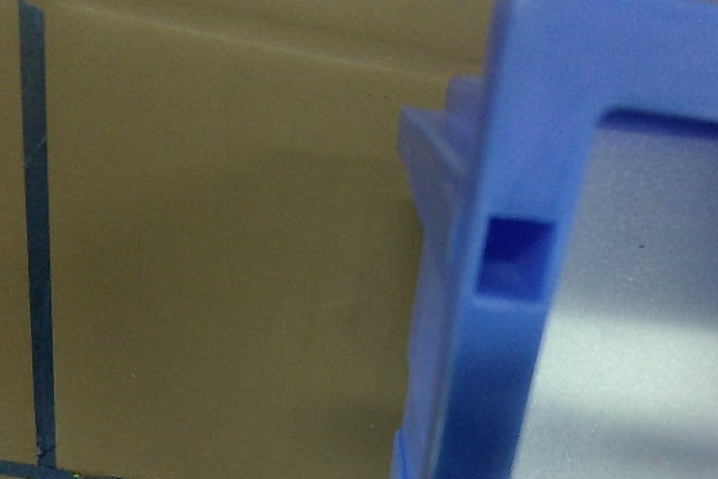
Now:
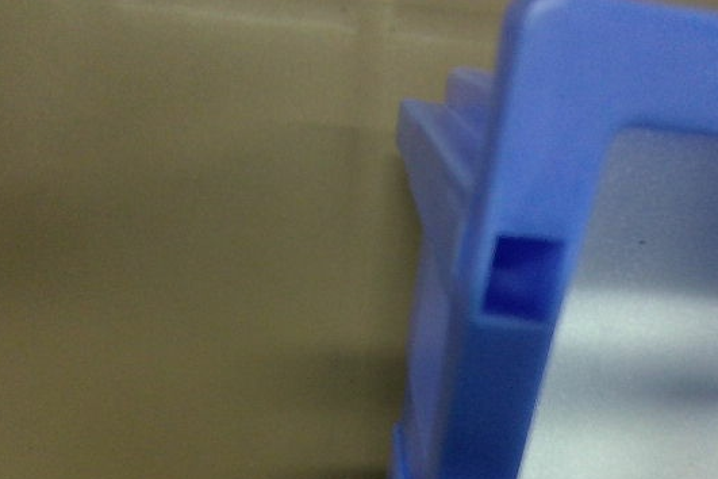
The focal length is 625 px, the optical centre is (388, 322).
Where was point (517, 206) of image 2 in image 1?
moved
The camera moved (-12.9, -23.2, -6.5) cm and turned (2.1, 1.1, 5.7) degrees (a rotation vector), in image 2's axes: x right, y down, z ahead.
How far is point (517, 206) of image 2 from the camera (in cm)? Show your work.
Match in image 1: it moved, so can't triangulate
Estimated depth ≈ 8.6 cm
